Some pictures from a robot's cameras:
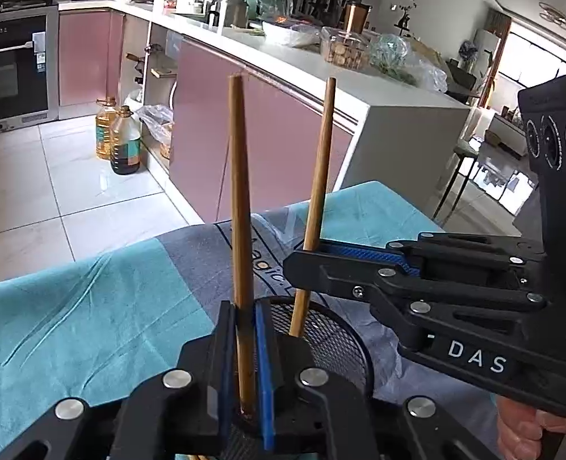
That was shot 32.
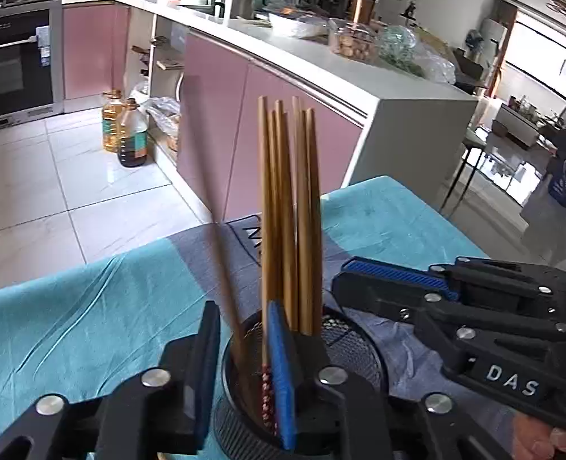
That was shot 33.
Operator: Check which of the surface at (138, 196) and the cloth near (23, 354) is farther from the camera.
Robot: The surface at (138, 196).
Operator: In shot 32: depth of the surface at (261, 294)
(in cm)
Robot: Approximately 31 centimetres.
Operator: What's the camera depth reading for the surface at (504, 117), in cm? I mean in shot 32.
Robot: Approximately 400 centimetres.
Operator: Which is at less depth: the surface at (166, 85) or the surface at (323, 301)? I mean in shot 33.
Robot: The surface at (323, 301).
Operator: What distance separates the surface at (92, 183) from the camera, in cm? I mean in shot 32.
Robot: Approximately 149 centimetres.
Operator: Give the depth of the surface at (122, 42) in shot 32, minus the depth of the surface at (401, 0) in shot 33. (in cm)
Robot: -201 centimetres.
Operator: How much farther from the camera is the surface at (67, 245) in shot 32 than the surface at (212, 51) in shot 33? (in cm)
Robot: 18 centimetres.
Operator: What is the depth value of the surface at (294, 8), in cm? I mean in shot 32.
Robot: Approximately 306 centimetres.
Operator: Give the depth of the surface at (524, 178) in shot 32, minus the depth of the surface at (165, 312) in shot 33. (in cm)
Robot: 339 centimetres.
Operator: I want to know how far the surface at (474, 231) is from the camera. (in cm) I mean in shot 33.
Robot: Approximately 236 centimetres.
